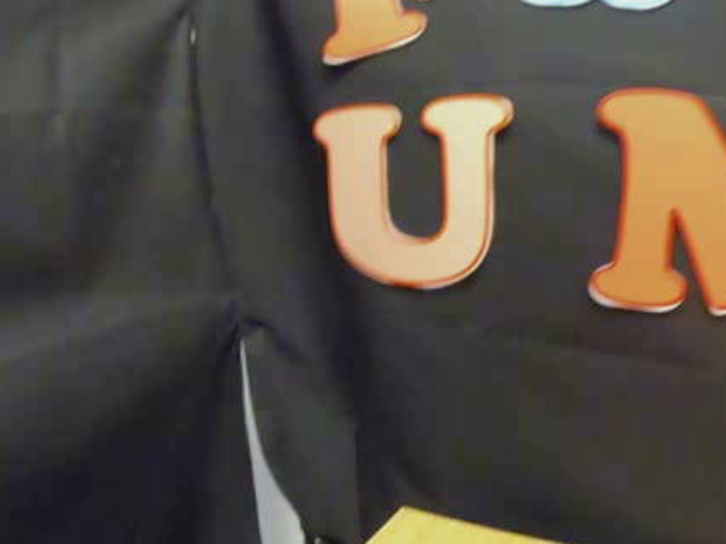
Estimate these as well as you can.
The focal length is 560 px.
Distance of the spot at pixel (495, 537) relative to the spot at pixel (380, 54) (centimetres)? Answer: 85.8 centimetres
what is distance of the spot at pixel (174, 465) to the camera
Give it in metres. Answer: 0.884 metres
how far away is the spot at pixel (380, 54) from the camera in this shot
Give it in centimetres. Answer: 81.0 centimetres
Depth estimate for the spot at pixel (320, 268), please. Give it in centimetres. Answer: 100.1 centimetres
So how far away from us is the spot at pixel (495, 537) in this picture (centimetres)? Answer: 69.1 centimetres
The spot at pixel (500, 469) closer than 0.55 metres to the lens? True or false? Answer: False
